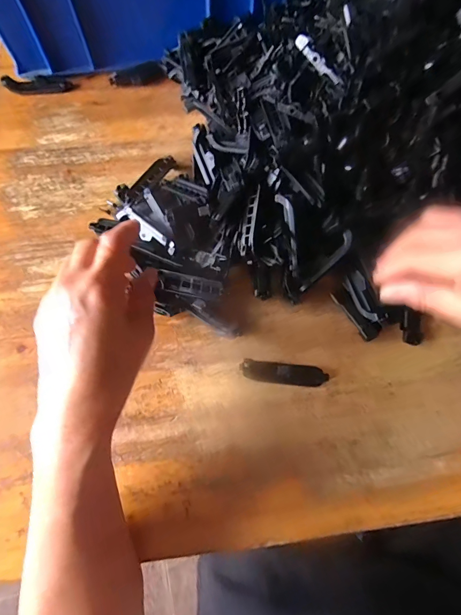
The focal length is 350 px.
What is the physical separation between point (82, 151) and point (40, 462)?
0.331m

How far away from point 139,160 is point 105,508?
338mm

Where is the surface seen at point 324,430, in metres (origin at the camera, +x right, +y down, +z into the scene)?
(0.078, 0.103, 0.298)

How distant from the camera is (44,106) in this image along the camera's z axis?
16.46 inches

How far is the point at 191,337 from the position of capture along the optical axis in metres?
0.322

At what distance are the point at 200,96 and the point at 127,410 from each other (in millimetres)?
342

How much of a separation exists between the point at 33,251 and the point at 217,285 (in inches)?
7.43

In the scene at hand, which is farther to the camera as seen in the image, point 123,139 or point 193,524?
point 123,139

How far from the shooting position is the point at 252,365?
303 millimetres

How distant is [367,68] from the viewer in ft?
0.990

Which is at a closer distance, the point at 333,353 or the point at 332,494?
the point at 332,494

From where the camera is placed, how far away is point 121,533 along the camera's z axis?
240 mm

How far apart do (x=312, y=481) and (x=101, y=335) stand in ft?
0.671

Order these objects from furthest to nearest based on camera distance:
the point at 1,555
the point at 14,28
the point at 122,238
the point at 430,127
the point at 14,28
the point at 430,127
the point at 1,555
the point at 122,238

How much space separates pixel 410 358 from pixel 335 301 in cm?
8.2

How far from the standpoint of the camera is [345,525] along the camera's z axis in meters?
0.272

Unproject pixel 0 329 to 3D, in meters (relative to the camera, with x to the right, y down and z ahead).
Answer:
(-0.209, 0.020, 0.321)

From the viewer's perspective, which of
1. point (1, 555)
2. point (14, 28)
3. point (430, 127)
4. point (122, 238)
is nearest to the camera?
point (122, 238)

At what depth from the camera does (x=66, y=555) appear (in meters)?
0.204

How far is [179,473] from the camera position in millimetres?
281

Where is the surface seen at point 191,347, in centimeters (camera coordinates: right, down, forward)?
(-3.5, 3.6, 31.9)

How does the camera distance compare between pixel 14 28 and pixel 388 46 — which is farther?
pixel 14 28

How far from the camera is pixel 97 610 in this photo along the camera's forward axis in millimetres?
217
